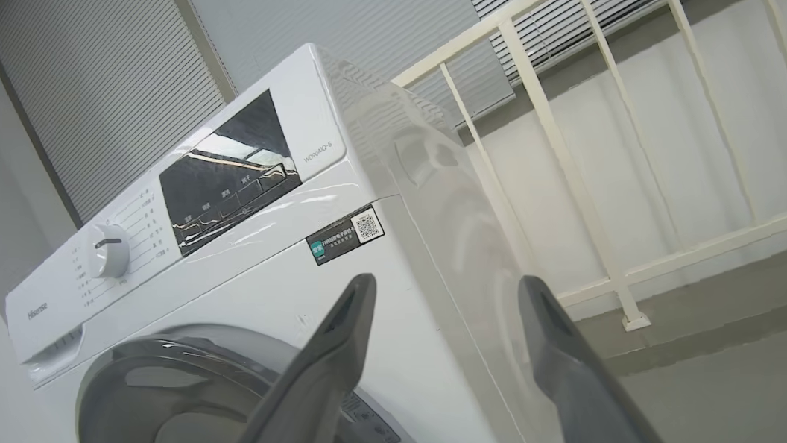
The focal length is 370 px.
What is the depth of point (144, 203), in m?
0.336
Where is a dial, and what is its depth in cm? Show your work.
Pixel: (108, 250)
Opposite edges: (108, 224), (108, 277)
Size in pixels = 277 - 224 = 53 px
Physical size ≈ 5.0 cm
Depth = focal length · physical size / size in pixels = 370 · 5.0 / 53 = 34.9 cm
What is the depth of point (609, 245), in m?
1.028
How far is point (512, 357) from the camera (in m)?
0.370
